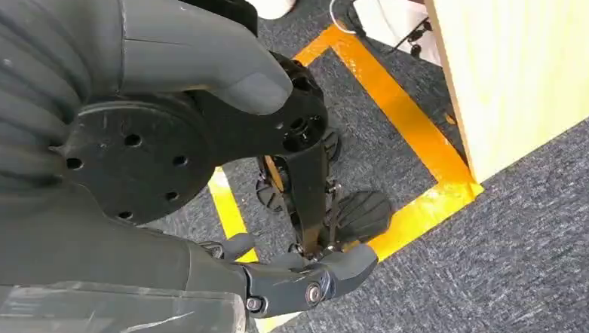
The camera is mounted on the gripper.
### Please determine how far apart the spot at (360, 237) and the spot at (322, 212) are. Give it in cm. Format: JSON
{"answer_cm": 16.4}

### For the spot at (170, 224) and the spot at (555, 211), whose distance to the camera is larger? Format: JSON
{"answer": "spot at (170, 224)"}

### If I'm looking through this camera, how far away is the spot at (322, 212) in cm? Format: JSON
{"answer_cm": 45.2}

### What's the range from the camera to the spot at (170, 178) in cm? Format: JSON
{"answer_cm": 20.5}

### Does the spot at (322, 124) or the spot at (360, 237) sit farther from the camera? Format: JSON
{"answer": "spot at (360, 237)"}

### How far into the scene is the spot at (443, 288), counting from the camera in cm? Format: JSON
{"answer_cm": 50.6}

